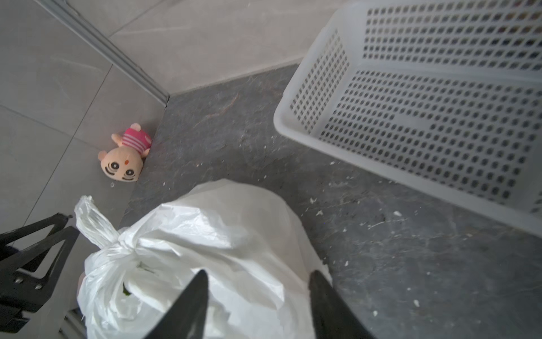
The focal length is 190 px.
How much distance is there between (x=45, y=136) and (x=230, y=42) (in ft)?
1.80

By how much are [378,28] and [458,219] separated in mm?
300

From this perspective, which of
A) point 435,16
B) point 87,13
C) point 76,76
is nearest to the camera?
point 435,16

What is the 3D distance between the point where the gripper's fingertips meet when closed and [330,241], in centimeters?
24.4

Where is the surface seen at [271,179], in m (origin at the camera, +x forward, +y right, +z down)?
(0.395, 0.021, 0.018)

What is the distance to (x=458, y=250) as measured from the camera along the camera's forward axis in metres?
0.24

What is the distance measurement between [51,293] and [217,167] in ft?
1.07

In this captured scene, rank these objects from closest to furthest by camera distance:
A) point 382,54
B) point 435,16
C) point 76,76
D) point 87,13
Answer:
point 435,16
point 382,54
point 87,13
point 76,76

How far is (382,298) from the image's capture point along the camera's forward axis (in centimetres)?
25.3

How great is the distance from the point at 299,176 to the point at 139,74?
2.231 ft

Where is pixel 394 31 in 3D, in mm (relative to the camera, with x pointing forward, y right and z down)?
(315, 221, -214)

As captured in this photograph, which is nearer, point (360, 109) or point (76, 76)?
point (360, 109)

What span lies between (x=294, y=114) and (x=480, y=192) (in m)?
0.27

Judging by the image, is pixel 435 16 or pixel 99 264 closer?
pixel 99 264

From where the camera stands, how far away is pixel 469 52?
0.914ft

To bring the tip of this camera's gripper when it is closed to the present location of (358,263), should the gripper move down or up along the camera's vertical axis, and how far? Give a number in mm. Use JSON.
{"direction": "down", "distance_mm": 78}

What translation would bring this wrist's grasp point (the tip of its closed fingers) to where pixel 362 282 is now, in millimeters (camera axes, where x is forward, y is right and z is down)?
(174, 143, 98)

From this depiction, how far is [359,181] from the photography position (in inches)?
12.44

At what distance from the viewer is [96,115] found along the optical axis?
0.60 m

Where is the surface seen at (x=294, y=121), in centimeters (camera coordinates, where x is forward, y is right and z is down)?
(33.1, 5.8, -7.9)

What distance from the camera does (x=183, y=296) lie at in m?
0.07

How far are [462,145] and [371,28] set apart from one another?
8.87 inches

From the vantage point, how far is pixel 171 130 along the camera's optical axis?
643 millimetres

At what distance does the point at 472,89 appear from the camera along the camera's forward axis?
0.28 metres

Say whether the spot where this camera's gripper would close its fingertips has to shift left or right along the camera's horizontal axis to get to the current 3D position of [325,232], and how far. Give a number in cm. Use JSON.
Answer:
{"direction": "right", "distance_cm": 10.5}

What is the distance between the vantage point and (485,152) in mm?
252

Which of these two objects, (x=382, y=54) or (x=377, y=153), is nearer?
(x=377, y=153)
